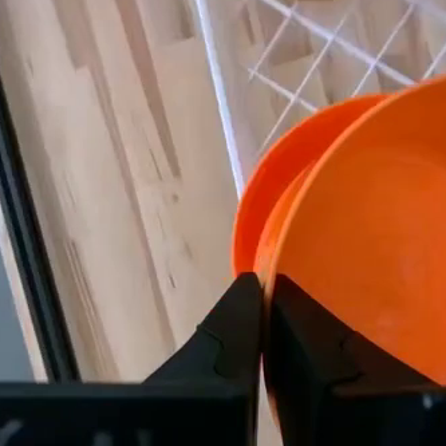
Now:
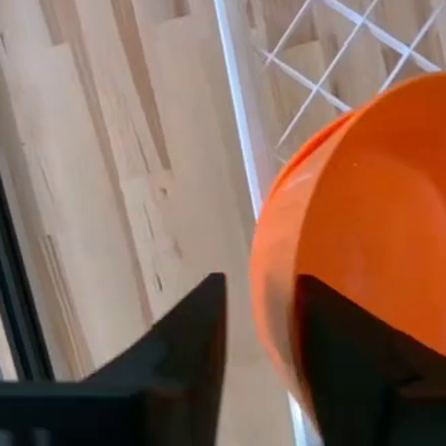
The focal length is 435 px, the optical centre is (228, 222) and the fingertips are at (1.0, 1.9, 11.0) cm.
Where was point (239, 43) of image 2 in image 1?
[226, 62]
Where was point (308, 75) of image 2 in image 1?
[288, 87]
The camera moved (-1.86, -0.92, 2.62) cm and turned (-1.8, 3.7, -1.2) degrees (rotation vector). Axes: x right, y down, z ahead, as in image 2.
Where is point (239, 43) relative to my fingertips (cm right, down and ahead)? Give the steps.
Same point in image 1: (226, 62)
Lens distortion: small
With the camera's turn undone = (226, 62) rotated by (1.8, -3.7, 1.2) degrees = (201, 46)
Disparity in x = 201 - 239 = -38 px
Pixels from centre = 201 - 228 = -27 px
Depth = (focal length * move right - pixels from centre * move ahead) / disparity = (435 * (-1.86) - (-27) * 2.62) / (-38) = (-809.1 - (-70.74)) / (-38) = -738.36 / (-38) = 19.4 cm
Right of the camera = (x - centre x) * depth / focal length = (239 - 228) * 19.4 / 435 = 0.5 cm
Down from the camera = (y - centre y) * depth / focal length = (43 - 222) * 19.4 / 435 = -8.0 cm
From the fingertips = (right, down, depth) - fingertips = (0.5, -8.0, 19.4) - (1.0, 1.9, 11.0) = (-0.5, -9.9, 8.4) cm
Between the fingers? no
